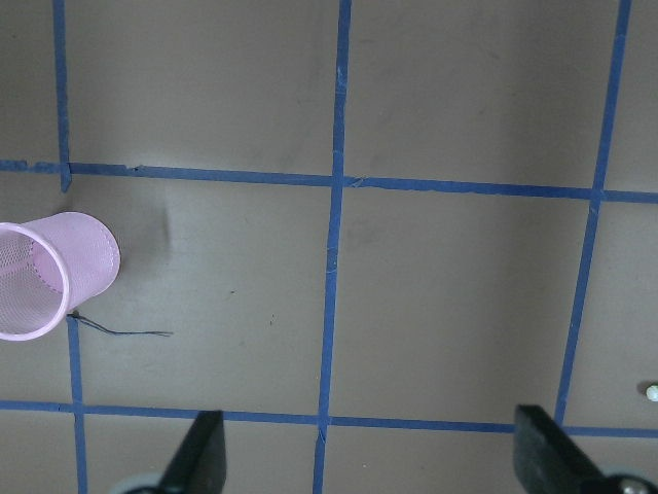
### Tell me the distance between the camera and the spot at (374, 270). Use meters.
0.451 m

### Is the spot at (282, 356) more than 0.3 m from where the picture was taken? Answer yes or no.
yes

### In three-dimensional space, how far apart are the spot at (282, 356) and the spot at (462, 204) (meters)?
0.225 m

### Depth to the spot at (166, 79), please. Use meters.
0.416 m

### Range to the spot at (315, 454) (meters)?
0.490 m

### What's the distance to the spot at (462, 204) from the camera position (meters)?
0.439 m

